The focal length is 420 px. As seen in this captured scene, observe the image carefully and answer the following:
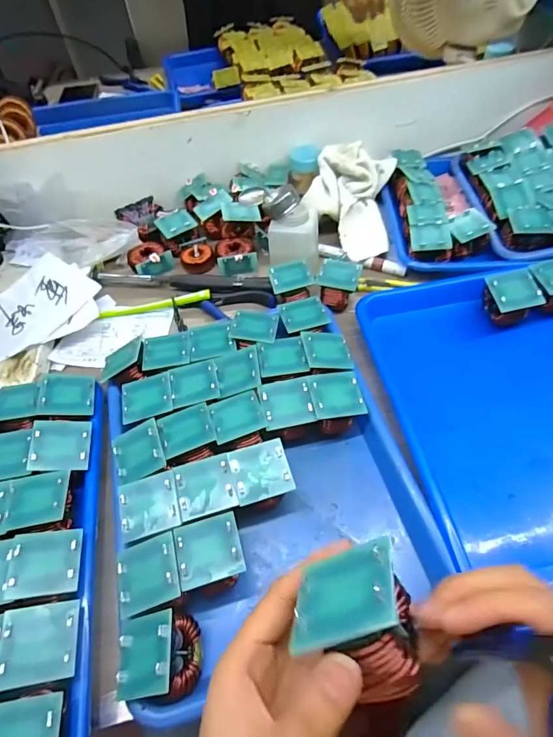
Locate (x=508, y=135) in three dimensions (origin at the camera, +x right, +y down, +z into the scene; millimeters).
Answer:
(340, -340, 618)

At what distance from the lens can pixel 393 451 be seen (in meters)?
0.36

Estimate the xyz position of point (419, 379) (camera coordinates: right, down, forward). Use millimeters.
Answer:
(155, 12, 458)

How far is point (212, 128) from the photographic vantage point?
1.895ft

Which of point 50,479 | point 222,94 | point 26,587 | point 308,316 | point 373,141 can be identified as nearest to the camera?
point 26,587

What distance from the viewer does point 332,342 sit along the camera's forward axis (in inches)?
16.62

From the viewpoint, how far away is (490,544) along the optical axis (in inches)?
13.27

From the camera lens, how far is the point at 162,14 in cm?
141.6

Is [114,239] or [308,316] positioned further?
[114,239]

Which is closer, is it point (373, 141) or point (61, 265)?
point (61, 265)

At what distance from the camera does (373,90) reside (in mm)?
626

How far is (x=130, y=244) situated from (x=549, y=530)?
552 mm

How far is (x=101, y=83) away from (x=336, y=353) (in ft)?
3.29

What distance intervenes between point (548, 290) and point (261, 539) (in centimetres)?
38.2

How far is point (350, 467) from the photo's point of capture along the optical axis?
37.8 centimetres

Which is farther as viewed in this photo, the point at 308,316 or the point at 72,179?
the point at 72,179

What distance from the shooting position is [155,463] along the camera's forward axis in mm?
352

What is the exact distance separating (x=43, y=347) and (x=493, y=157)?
0.65m

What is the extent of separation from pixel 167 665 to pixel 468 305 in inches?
17.48

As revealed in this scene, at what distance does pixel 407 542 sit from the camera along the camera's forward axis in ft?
1.13

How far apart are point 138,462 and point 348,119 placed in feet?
1.90

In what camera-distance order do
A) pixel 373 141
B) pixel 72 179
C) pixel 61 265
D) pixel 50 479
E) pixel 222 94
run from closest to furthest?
pixel 50 479 < pixel 61 265 < pixel 72 179 < pixel 373 141 < pixel 222 94

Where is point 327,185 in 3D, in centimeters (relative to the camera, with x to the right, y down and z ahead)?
(6.8, -24.5, 56.6)
